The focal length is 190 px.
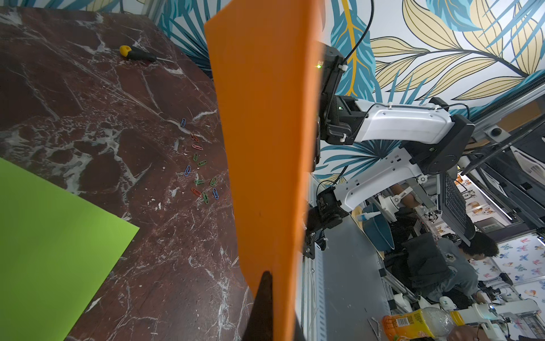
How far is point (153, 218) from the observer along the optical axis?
31.9 centimetres

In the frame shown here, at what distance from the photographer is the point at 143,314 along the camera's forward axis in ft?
0.82

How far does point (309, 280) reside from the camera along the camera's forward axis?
0.50 m

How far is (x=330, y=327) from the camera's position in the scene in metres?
0.46

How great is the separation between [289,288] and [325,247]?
1.982 ft

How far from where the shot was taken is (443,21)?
54.2 cm

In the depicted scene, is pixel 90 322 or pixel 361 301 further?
pixel 361 301

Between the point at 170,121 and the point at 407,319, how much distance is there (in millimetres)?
846

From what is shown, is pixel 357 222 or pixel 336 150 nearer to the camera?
pixel 336 150

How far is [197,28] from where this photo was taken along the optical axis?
657mm

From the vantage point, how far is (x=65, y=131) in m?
0.30

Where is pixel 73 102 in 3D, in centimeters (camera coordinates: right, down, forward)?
(-33.9, -10.7, 32.5)

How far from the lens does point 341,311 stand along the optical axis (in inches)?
20.44

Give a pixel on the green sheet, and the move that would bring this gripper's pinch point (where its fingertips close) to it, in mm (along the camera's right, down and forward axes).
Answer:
[53, 242], offset (-262, 31, 132)

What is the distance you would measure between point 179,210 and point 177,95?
32.1 centimetres

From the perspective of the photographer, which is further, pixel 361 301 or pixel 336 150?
pixel 336 150

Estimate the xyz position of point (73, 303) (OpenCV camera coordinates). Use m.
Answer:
(-0.223, 0.141, 0.215)

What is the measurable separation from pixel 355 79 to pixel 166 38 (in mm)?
648
